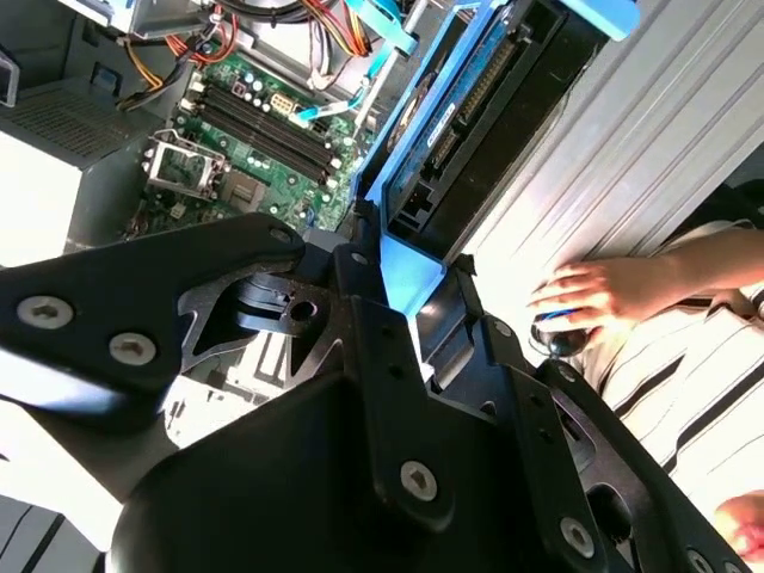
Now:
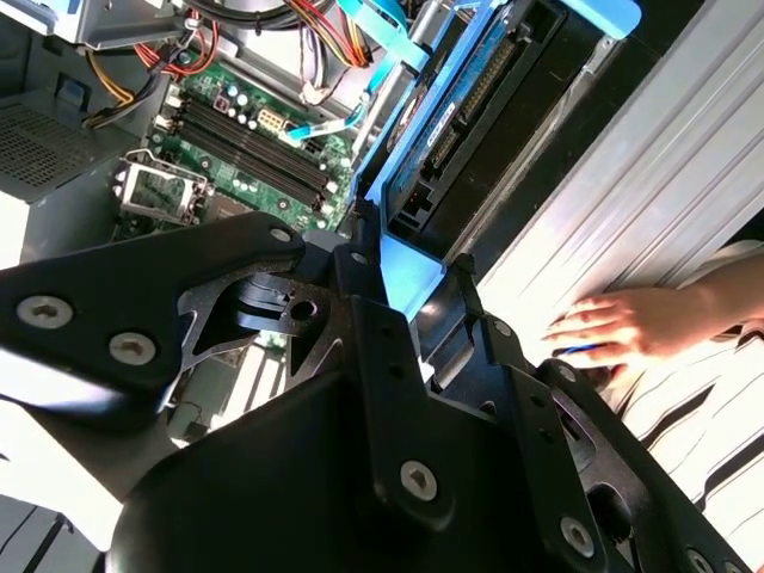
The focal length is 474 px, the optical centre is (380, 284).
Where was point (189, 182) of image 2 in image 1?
[208, 159]
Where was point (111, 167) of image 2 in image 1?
[141, 145]
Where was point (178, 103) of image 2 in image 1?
[201, 88]
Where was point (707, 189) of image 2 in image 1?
[671, 166]
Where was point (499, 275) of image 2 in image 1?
[484, 248]
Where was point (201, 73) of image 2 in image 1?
[221, 62]
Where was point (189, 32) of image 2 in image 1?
[212, 26]
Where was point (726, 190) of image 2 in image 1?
[688, 167]
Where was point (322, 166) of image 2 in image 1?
[327, 145]
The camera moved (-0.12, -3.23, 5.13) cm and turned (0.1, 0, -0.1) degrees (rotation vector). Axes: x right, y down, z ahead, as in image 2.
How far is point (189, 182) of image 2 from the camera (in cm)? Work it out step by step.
Match in image 1: (208, 159)
Lens distortion: small
Corrected for the turn = (208, 159) rotated by (-0.1, 0, 0.1) degrees = (208, 160)
Shift in y = 160 - 182 = -22 px
Pixels from centre = 160 - 284 = -124 px
Depth = (focal length · move down - pixels from centre · move ahead) / shift = (474 · (-3.23) - (-124) · 5.13) / (-22) = (-1531.02 - (-636.12)) / (-22) = -894.9 / (-22) = 40.7 cm
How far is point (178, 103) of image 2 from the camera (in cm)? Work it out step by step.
Match in image 1: (201, 88)
Lens distortion: small
Corrected for the turn = (201, 88) rotated by (-0.1, 0, 0.1) degrees = (201, 89)
Shift in x = 201 - 178 = 23 px
Pixels from centre = 201 - 380 = -179 px
Depth = (focal length · move right - pixels from centre · move ahead) / shift = (474 · (-0.12) - (-179) · 5.13) / 23 = (-56.88 - (-918.27)) / 23 = 861.39 / 23 = 37.5 cm
